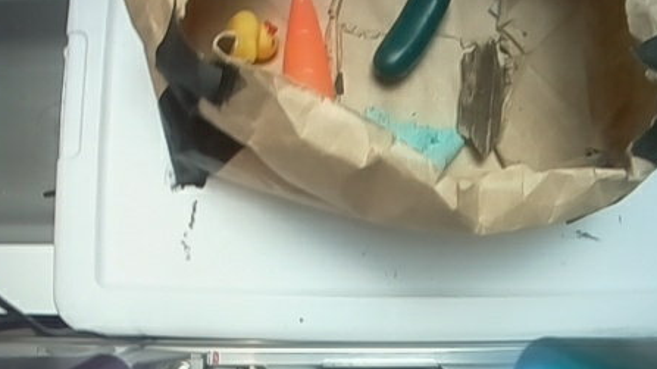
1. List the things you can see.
A brown paper bag with black tape, a yellow rubber duck, an orange cone-shaped item, a dark green rounded item, a rough brown piece, a turquoise patch and a white plastic surface.
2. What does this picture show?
It shows an open brown paper bag with a few toy-like items and scraps inside, resting on a white plastic surface.
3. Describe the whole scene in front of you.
A crumpled brown paper bag with black tape on its sides sits open on a white plastic surface. Inside are a small yellow duck, an orange cone-shaped item, a dark green rounded item, a rough brown piece and a turquoise patch. Parts of some metal equipment can be seen along the bottom edge.
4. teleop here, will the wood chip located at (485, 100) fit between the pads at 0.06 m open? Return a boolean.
true
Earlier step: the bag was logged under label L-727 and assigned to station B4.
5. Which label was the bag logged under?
L-727
